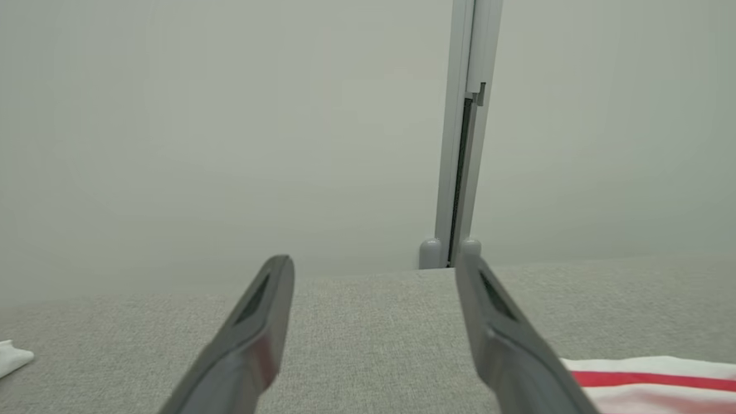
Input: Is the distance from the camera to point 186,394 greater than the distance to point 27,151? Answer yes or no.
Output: No
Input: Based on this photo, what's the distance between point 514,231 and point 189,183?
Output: About 55.9 cm
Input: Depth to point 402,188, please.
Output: About 68.5 cm
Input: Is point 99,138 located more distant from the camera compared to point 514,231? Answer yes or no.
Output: No
